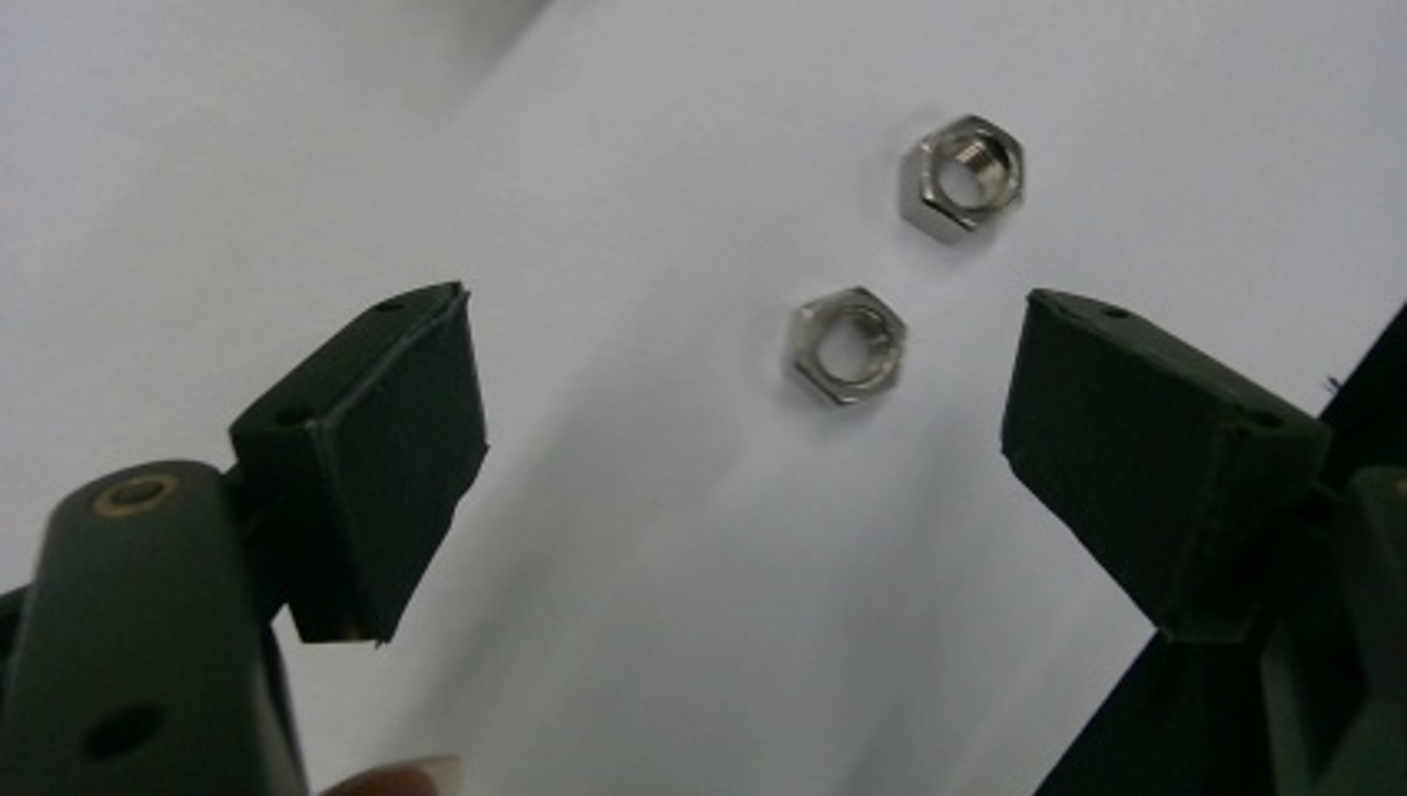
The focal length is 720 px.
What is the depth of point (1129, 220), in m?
0.152
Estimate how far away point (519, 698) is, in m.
0.141
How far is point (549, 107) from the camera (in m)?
0.144
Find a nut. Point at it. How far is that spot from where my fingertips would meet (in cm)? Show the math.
Where the fingertips would meet: at (735, 367), depth: about 10.8 cm
Nut: at (963, 167), depth: about 14.8 cm
Forward = object depth - fingertip depth = 14.8 - 10.8 = 4.0 cm
Right of the fingertips: about 4.9 cm
Down from the fingertips: about -4.3 cm
Distance = sqrt(forward^2 + right^2 + down^2) = sqrt(4.0^2 + 4.9^2 + (-4.3)^2) = 7.6 cm
